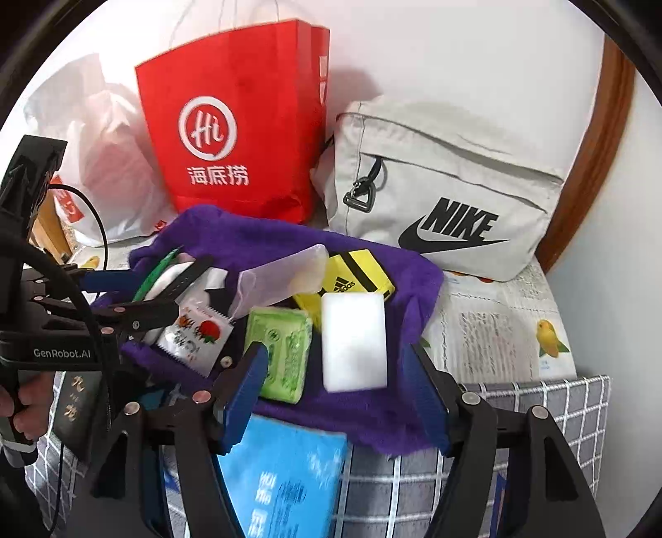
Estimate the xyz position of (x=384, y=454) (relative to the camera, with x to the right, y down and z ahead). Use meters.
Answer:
(0.041, 0.147, 0.178)

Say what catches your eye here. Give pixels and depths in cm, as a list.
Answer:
- purple fleece towel (331, 413): 18.2 cm

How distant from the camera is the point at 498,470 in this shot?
15.8 cm

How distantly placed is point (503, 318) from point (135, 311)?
14.44 inches

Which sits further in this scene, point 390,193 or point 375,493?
point 390,193

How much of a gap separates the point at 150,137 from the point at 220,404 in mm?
365

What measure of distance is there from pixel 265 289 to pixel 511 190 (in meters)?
0.310

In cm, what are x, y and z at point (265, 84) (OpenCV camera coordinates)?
(-7.0, -19.3, 18.7)

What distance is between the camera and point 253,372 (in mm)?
93

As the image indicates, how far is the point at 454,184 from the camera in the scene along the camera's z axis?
9.65 inches

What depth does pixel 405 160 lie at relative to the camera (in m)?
0.243

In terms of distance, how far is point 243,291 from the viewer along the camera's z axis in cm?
26.3

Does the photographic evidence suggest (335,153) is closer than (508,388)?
No

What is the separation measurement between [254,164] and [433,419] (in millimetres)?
290

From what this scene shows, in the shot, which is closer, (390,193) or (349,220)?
(390,193)

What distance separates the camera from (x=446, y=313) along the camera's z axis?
0.278 m

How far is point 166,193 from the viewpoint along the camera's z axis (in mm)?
334

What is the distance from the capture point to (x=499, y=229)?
0.258m
